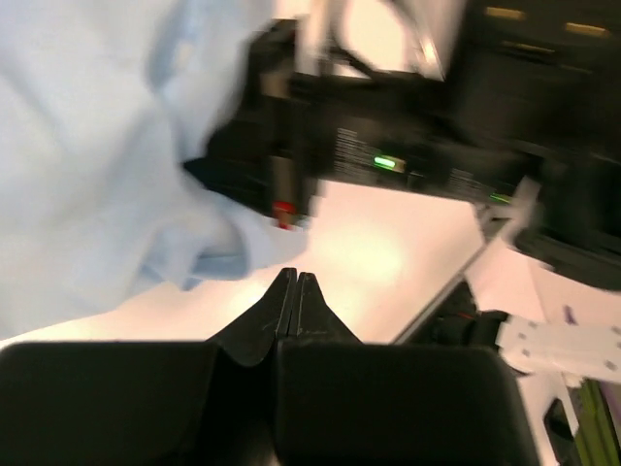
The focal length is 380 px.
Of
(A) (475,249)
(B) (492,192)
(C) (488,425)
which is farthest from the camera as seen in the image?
(A) (475,249)

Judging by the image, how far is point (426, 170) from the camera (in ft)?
0.593

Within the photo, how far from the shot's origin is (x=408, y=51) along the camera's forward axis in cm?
60.3

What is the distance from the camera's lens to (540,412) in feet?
2.734

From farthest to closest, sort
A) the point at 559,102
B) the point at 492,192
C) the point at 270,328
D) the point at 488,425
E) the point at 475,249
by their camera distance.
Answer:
the point at 475,249 > the point at 492,192 > the point at 559,102 > the point at 270,328 > the point at 488,425

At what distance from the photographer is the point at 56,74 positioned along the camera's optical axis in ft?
0.771

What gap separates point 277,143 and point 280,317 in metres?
0.119

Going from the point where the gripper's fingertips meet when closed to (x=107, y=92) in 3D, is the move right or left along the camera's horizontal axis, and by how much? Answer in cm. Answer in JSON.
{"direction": "left", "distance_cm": 12.1}

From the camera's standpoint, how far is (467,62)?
0.129 meters

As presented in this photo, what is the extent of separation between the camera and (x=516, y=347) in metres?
0.478

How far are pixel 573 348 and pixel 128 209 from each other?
46.3cm

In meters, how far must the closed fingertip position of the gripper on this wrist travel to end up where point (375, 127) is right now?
0.083

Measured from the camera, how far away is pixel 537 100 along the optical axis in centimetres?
12.7

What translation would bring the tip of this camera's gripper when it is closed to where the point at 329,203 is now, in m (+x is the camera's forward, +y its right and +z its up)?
(0.367, 0.031, 0.066)

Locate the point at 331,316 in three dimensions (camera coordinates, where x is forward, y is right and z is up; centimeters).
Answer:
(9.5, 0.5, -1.9)

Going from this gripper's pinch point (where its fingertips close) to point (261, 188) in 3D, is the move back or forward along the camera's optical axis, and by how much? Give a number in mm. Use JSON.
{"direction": "forward", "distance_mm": 82}

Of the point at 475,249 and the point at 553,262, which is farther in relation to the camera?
the point at 475,249

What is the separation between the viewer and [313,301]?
107 mm

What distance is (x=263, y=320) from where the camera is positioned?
0.302 feet

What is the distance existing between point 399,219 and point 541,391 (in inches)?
22.89

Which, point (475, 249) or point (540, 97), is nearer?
point (540, 97)

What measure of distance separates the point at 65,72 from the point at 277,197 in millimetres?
163

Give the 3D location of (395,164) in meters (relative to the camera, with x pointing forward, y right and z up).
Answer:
(0.184, 0.041, 0.037)

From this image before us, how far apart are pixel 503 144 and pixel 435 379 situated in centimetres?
14.1

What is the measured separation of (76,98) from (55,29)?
46 millimetres

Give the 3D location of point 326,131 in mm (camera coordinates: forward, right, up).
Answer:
(185, 8, 53)

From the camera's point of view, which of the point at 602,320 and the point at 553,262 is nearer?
the point at 553,262
